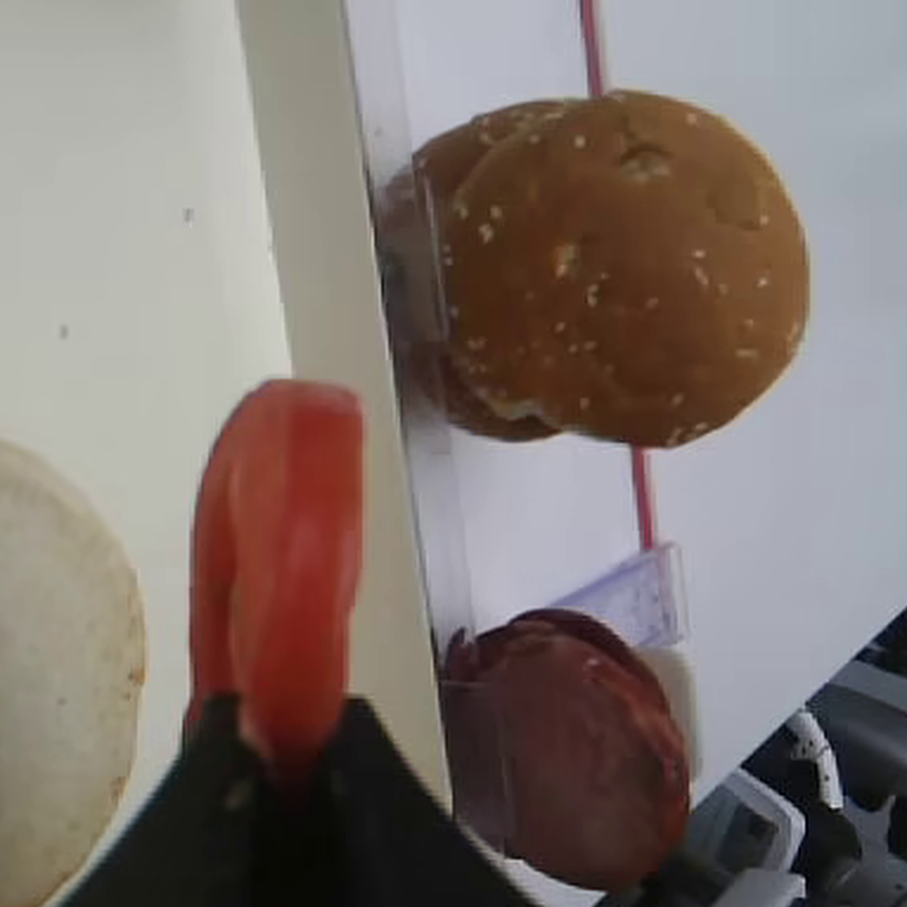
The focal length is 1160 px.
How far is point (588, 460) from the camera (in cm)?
40.2
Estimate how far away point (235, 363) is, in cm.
26.8
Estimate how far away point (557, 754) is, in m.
0.282
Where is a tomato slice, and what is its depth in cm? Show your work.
Location: (282, 486)
Opposite edges: (271, 765), (281, 382)
Size in the image = sqrt((281 - 271)**2 + (765 - 382)**2) = 383 px
Actual size ~ 3.7 cm
Distance = focal length * actual size / size in the image = 1160 * 3.7 / 383 = 11.2 cm
